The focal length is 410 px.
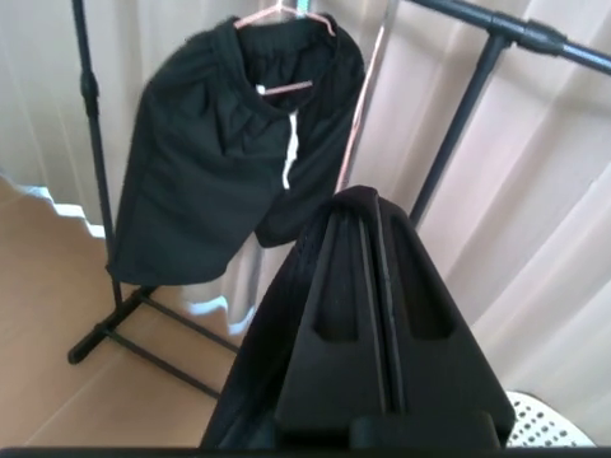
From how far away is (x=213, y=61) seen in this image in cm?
58.9

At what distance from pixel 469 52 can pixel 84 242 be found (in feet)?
5.03

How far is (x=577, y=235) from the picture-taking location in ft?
2.58

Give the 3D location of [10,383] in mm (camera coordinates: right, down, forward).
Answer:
(-844, 445, 1250)

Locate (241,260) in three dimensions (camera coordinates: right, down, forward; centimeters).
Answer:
(-19.3, 9.5, 129.3)

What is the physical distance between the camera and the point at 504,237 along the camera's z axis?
2.873 feet

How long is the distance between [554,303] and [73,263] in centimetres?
157.8

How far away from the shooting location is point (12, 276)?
1.50m

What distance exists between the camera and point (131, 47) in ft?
3.58

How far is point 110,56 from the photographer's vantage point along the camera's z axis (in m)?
1.14

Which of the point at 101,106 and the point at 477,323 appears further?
the point at 101,106

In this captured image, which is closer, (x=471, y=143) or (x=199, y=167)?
(x=199, y=167)

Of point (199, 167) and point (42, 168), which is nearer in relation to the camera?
point (199, 167)

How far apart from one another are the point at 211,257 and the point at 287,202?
19.1 centimetres

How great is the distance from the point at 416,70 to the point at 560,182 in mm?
343

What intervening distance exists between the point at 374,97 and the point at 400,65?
76mm

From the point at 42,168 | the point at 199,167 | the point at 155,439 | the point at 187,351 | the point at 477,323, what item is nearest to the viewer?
the point at 199,167

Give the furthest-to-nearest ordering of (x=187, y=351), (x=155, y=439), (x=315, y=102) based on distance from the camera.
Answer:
1. (x=187, y=351)
2. (x=155, y=439)
3. (x=315, y=102)

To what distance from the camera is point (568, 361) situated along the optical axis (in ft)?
3.22

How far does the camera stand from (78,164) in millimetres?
1516

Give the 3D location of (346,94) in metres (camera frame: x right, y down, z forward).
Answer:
(0.080, -0.257, 0.791)

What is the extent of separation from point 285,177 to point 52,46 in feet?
2.92

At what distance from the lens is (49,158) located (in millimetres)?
1580
